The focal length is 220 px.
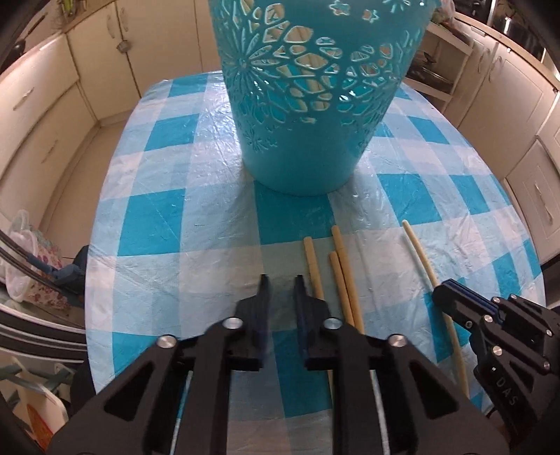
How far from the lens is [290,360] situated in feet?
0.352

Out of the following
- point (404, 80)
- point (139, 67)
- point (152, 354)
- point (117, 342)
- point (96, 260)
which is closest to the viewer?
point (152, 354)

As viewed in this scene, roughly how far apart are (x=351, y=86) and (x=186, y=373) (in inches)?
5.44

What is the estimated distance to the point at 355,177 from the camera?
0.574 ft

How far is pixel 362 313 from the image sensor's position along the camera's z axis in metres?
0.121

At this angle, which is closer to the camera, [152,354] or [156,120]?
[152,354]

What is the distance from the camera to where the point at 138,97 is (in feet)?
2.611

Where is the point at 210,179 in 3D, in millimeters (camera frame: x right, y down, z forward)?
(-55, -39, 166)

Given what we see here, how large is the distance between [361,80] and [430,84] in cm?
89.7

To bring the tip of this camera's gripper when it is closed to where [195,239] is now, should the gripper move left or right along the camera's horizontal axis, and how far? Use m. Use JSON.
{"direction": "left", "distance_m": 0.057}

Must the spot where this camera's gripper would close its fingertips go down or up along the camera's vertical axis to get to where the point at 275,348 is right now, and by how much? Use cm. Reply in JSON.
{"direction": "down", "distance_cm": 3.5}

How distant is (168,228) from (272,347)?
108 millimetres

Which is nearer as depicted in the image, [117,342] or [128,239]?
[117,342]

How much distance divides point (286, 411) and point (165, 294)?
0.104m

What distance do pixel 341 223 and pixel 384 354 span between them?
10.2 cm

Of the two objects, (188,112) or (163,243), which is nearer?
(163,243)

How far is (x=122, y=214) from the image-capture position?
0.478ft

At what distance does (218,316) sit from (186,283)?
3.0 cm

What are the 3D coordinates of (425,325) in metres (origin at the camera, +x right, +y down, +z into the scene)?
(0.104, 0.069, 0.114)

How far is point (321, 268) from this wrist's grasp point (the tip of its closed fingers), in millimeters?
30

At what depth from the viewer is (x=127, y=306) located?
0.370 feet

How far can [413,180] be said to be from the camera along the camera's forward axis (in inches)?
7.05

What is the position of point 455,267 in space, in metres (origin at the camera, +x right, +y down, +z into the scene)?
(0.150, 0.034, 0.135)

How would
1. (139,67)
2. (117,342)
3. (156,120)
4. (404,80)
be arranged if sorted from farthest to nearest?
(139,67)
(404,80)
(156,120)
(117,342)

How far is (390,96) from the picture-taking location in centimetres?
9.2

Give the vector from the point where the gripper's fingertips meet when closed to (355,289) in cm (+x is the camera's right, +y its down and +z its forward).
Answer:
(4.9, 0.5, -0.3)

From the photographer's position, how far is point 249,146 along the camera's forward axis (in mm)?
136
